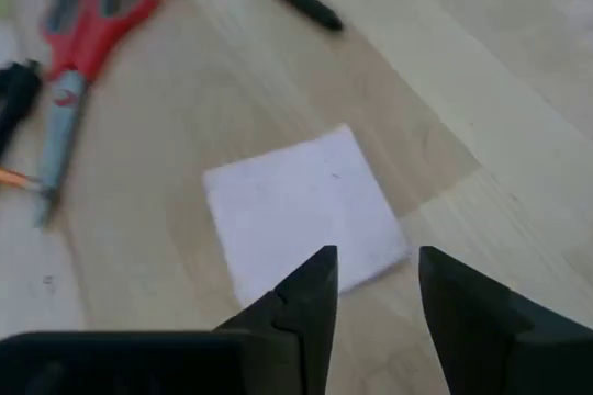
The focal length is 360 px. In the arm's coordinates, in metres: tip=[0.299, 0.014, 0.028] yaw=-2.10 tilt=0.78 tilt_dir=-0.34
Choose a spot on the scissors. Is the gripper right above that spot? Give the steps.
Scissors: pixel (86, 25)
Where the gripper would land: (386, 282)
Gap right in the image: about -0.182 m
Gap up in the image: about 0.164 m
Image right, in the arm's axes = (cos(yaw), sin(yaw)) = (cos(-2.10), sin(-2.10)) = (-0.505, -0.863)
Image up, in the arm's axes = (-sin(yaw), cos(yaw)) = (0.863, -0.505)
Move = gap right * image right + gap up * image up = -0.182 * (-0.505, -0.863) + 0.164 * (0.863, -0.505) = (0.233, 0.074) m
Goal = tip + move = (0.299, 0.014) + (0.233, 0.074) = (0.532, 0.088) m
Distance to move = sqrt(0.233^2 + 0.074^2) = 0.244 m
Lined up (within 0.02 m)? 0.244 >= 0.02, so no
